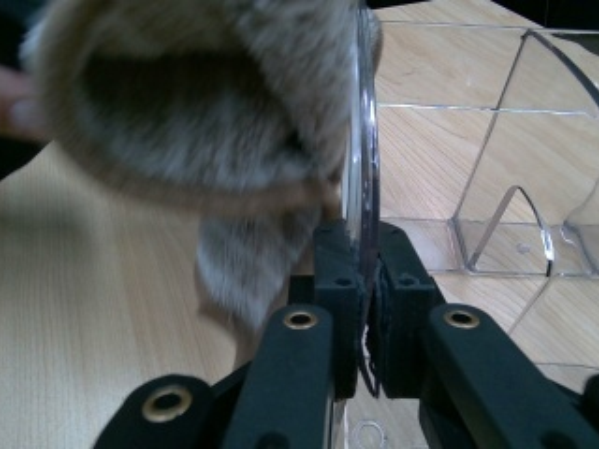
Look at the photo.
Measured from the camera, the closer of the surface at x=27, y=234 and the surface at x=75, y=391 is the surface at x=75, y=391.
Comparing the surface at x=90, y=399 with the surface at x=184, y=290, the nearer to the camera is the surface at x=90, y=399.
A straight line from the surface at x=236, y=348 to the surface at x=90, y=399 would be 7 cm long.
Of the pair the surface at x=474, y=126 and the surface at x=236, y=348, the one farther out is the surface at x=474, y=126.
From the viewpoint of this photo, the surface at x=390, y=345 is 8 cm away.
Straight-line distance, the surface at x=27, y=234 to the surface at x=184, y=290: 11 cm.
